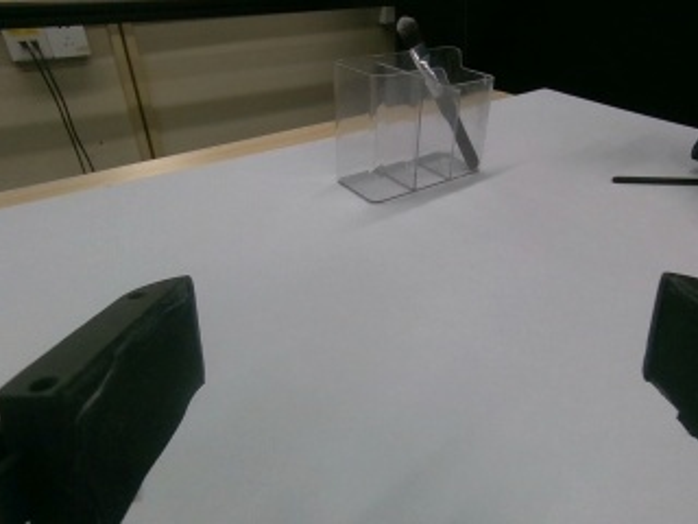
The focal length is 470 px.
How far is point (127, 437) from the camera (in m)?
0.069
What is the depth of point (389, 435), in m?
0.204
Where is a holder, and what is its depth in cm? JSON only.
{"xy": [411, 112], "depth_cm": 35.8}
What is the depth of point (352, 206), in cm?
37.9
